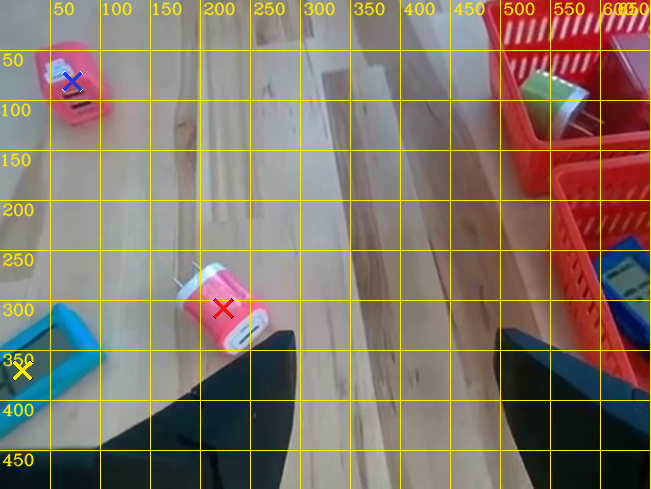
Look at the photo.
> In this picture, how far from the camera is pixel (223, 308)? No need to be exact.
about 224 mm
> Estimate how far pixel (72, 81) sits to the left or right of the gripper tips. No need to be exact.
left 194 mm
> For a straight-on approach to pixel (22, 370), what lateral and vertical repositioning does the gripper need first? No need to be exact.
left 176 mm, then down 75 mm
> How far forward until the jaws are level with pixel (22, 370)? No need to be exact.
about 102 mm
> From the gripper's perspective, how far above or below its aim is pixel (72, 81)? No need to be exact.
up 58 mm
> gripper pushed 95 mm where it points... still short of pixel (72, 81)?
yes
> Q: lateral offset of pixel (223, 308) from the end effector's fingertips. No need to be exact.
left 75 mm
